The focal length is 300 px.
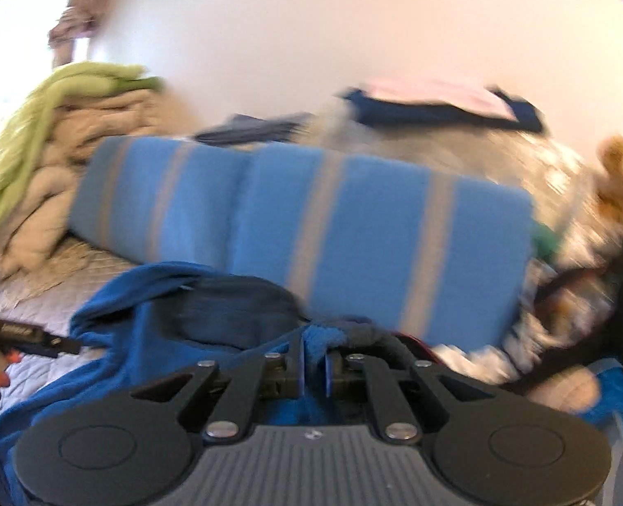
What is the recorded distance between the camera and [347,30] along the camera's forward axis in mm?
703

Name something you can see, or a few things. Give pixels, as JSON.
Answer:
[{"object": "green cloth", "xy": [46, 114]}]

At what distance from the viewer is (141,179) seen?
670 millimetres

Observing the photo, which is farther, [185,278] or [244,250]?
[244,250]

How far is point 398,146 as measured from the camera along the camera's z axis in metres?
0.606

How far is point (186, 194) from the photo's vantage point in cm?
64.6

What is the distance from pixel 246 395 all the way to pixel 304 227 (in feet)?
1.646

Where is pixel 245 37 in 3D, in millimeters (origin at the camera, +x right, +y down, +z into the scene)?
(-223, -733, 820)

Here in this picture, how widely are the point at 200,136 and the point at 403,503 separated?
85.3 cm

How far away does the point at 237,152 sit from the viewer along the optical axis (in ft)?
2.251

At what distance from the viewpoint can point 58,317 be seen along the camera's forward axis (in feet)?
1.577

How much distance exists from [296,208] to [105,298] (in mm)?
385

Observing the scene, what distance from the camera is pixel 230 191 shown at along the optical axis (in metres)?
0.646

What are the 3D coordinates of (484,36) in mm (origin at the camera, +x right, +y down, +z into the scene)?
(466, -594, 564)

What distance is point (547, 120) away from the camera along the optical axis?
1.844ft

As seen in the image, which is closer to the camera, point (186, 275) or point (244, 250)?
point (186, 275)

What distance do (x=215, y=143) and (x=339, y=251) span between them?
457 millimetres

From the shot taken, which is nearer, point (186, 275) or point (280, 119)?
point (186, 275)
